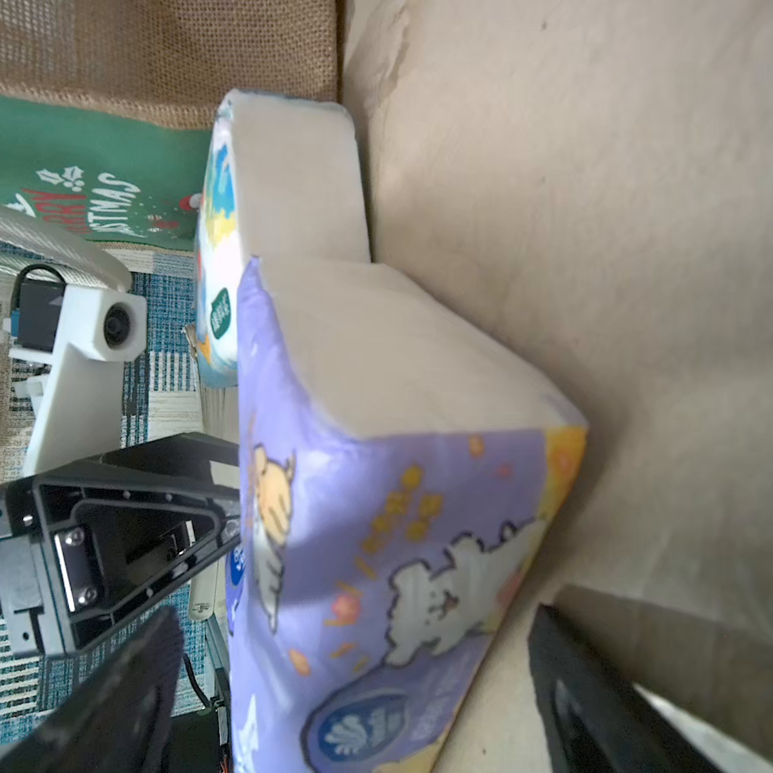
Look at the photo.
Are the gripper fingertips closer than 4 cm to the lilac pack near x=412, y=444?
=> No
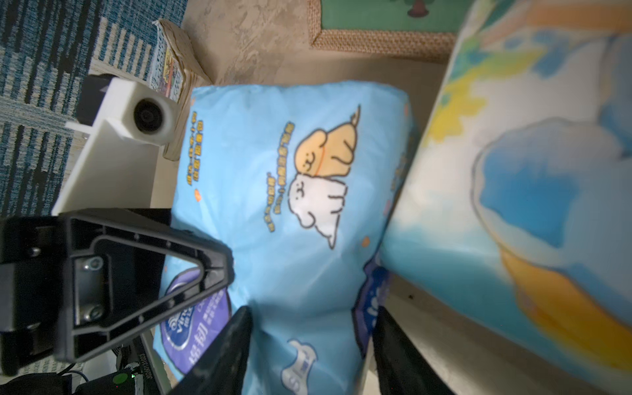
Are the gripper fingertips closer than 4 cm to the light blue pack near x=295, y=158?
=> No
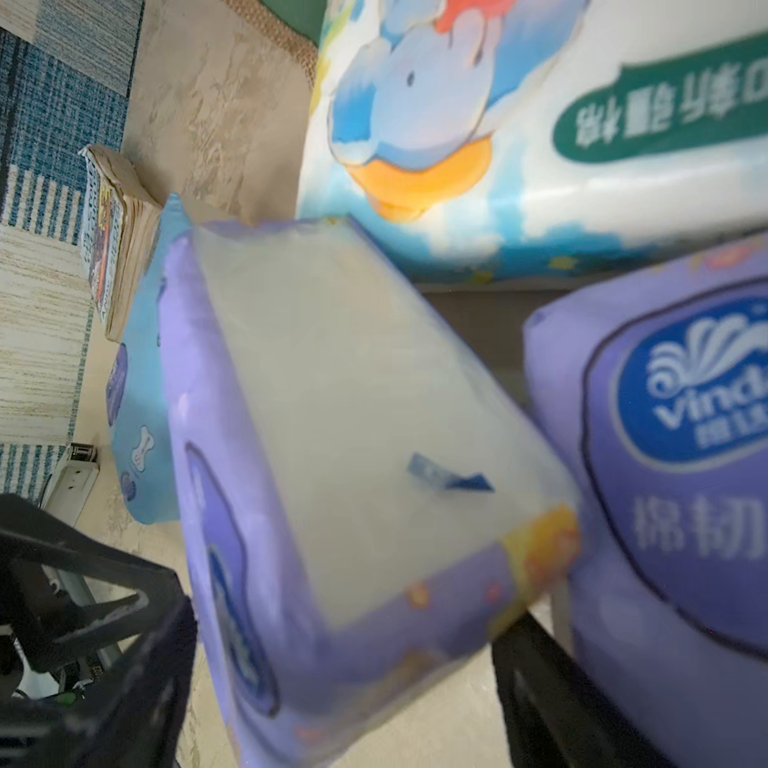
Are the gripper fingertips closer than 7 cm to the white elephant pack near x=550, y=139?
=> No
